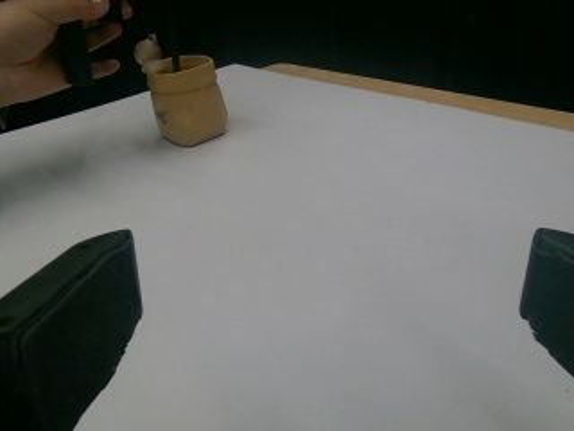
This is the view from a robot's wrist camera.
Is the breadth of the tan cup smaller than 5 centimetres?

no

